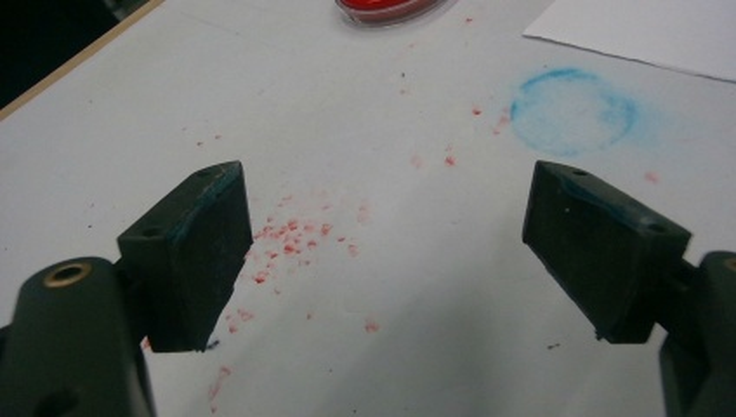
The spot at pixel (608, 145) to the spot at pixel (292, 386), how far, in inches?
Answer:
That's roughly 5.7 inches.
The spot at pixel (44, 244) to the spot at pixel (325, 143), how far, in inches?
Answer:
That's roughly 6.7 inches.
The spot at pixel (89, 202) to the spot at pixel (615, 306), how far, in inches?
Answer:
That's roughly 10.2 inches.
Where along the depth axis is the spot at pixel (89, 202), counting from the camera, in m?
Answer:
0.220 meters from the camera.
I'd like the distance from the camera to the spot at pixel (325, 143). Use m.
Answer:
It's about 0.187 meters away.
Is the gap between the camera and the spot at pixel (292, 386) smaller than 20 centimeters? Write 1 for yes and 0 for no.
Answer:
1
